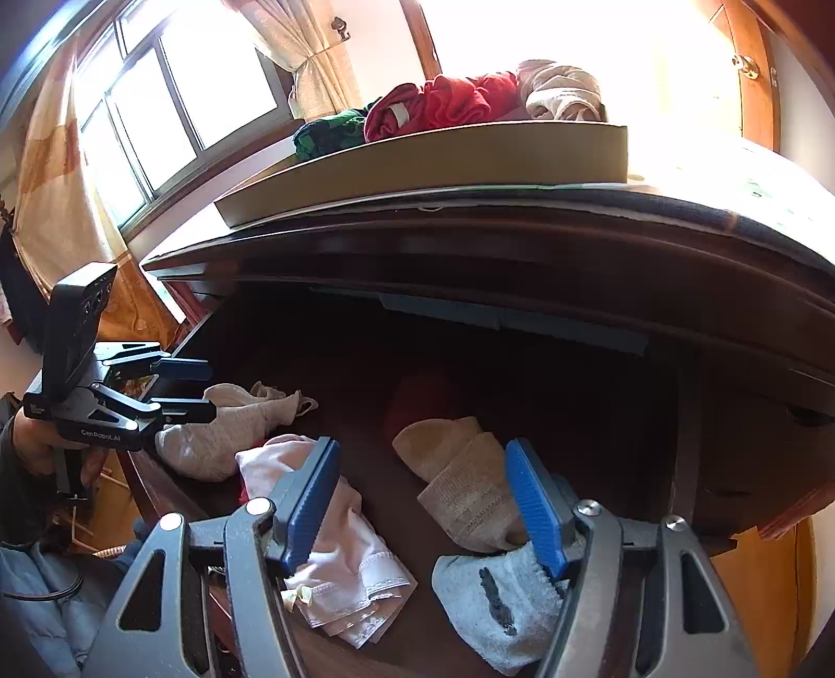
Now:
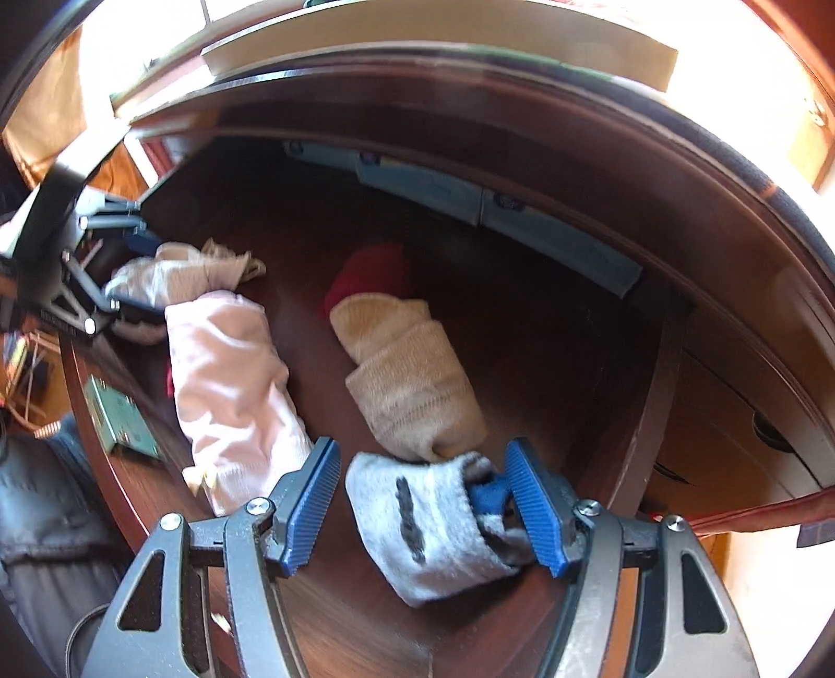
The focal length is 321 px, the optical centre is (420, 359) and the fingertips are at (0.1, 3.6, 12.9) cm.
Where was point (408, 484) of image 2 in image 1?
[490, 572]
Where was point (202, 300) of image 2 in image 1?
[270, 445]
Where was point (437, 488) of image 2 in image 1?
[516, 569]
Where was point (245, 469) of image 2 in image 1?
[336, 586]
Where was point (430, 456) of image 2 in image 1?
[505, 545]
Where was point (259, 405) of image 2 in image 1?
[340, 529]
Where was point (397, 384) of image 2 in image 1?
[465, 492]
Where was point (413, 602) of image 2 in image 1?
[510, 671]
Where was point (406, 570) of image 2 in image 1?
[500, 644]
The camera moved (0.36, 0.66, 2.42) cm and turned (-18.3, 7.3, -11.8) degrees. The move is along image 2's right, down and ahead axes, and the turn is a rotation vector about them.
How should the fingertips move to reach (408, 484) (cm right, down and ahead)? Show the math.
Same point in image 1: (490, 572)
Lens distortion: too large to triangulate
Depth ≈ 12.7 cm
Right of the camera ≈ -0.5 cm
Down from the camera ≈ 5.2 cm
Offset = (right, down, depth) - fingertips = (-0.5, 5.2, 12.7) - (0.1, 3.6, 12.9) = (-0.6, 1.6, -0.2) cm
Between the fingers? maybe
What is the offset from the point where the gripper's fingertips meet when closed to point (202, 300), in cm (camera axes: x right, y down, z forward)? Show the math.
Same point in image 1: (270, 445)
Lens distortion: too large to triangulate
Depth ≈ 15.1 cm
Right of the camera ≈ -12.6 cm
Down from the camera ≈ -3.4 cm
Offset = (right, down, depth) - fingertips = (-12.6, -3.4, 15.1) - (0.1, 3.6, 12.9) = (-12.7, -7.0, 2.2) cm
Between the fingers? no
